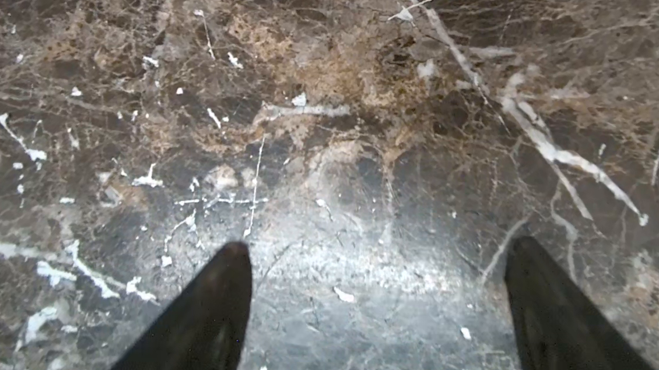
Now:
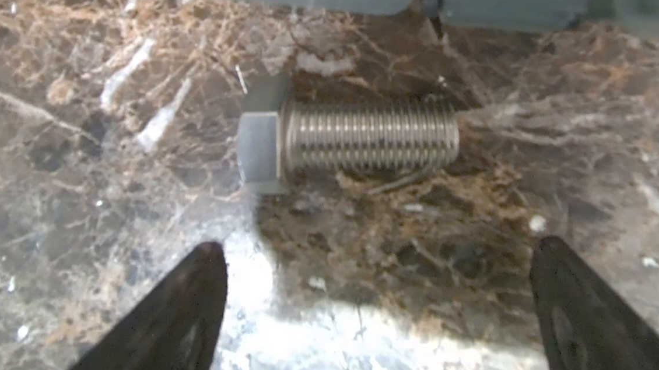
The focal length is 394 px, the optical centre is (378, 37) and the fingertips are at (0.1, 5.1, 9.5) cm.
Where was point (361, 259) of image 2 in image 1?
out of view
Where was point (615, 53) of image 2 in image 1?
out of view
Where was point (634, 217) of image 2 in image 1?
out of view
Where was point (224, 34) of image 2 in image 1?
out of view
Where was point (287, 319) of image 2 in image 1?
[181, 34]
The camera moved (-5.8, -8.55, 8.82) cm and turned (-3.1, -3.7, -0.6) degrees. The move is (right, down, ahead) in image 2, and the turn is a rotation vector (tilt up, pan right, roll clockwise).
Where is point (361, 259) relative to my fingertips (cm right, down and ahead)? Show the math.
Match in image 1: out of view, so can't triangulate
Estimated depth ≈ 10.7 cm
Right of the camera ≈ -0.5 cm
Down from the camera ≈ 5.6 cm
Offset = (right, down, depth) - fingertips = (-0.5, 5.6, 10.7) - (0.1, 5.1, 9.5) = (-0.6, 0.5, 1.2) cm
Between the fingers? maybe
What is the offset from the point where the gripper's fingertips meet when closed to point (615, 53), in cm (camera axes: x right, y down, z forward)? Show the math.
Match in image 1: out of view, so can't triangulate
Estimated depth ≈ 10.1 cm
Right of the camera = (x - centre x) × depth / focal length = (615 - 378) × 10.1 / 394 = 6.1 cm
Down from the camera = (y - centre y) × depth / focal length = (53 - 37) × 10.1 / 394 = 0.4 cm
Offset = (right, down, depth) - fingertips = (6.1, 0.4, 10.1) - (0.1, 5.1, 9.5) = (6.0, -4.7, 0.6) cm
Between the fingers? no
